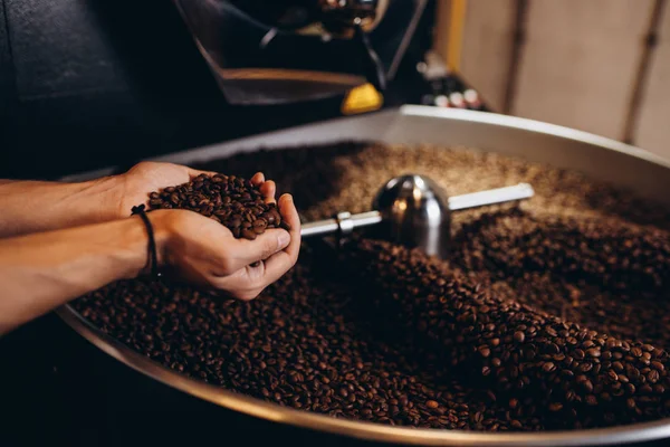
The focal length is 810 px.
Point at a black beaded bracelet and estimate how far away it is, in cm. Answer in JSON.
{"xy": [151, 240], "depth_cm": 74.2}
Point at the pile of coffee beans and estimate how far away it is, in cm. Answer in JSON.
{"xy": [223, 203], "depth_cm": 83.9}
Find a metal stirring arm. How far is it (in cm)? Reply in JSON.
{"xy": [455, 206], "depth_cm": 109.2}
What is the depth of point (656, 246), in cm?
104.2
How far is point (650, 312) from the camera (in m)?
0.98
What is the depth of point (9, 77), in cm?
99.6
